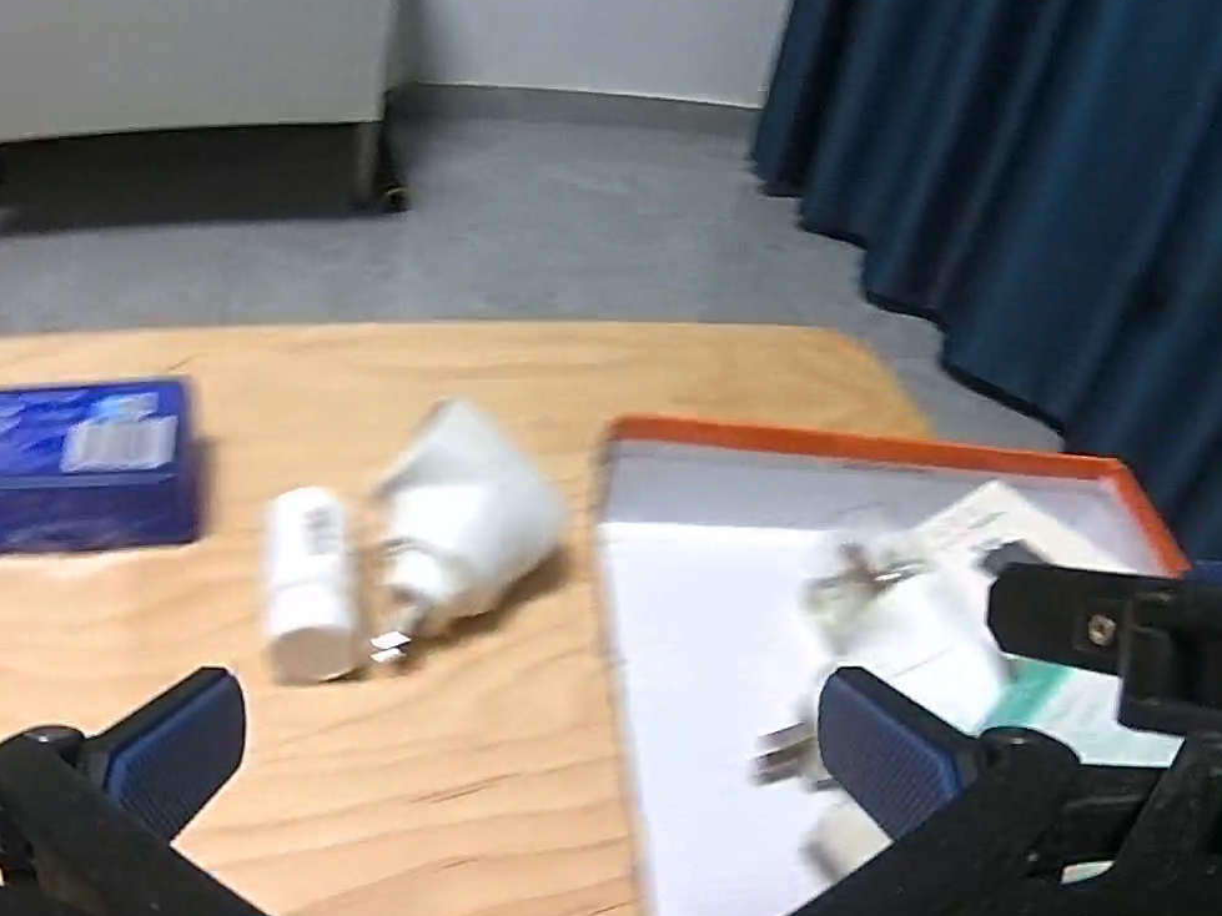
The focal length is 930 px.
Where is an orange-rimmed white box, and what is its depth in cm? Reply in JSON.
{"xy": [888, 448], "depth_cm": 32.0}
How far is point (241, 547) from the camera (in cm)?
30.1
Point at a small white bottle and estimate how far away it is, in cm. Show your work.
Location: (313, 580)
Edges: (297, 489), (320, 681)
Size in the image = √((320 − 297)² + (681 − 489)²) = 193 px
True size ≈ 5.9 cm
Depth = focal length × true size ÷ size in the image = 930 × 5.9 ÷ 193 = 28.4 cm
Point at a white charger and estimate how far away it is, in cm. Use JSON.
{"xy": [469, 512], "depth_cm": 27.2}
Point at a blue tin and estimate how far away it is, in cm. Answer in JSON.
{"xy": [76, 462], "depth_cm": 27.6}
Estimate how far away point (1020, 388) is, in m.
1.118
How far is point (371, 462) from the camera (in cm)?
34.3
